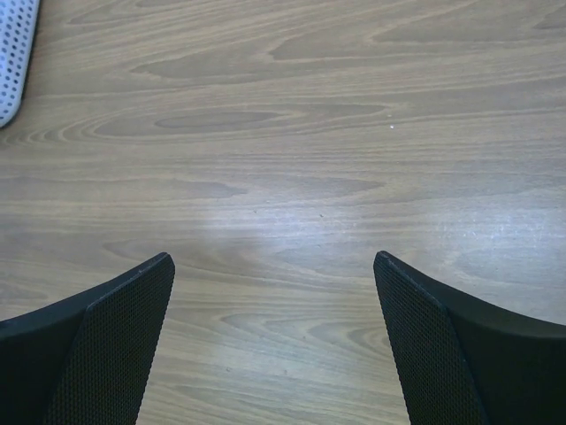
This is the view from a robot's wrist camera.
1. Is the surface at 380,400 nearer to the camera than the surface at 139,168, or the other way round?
The surface at 380,400 is nearer.
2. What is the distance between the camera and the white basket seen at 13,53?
47.3 cm.
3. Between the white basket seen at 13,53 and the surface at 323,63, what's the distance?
It's about 43.6 cm.
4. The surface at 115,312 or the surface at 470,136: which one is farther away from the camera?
The surface at 470,136, it's more distant.
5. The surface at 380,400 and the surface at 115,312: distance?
approx 26.0 cm
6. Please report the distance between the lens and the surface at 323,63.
Maybe 34.8 cm.
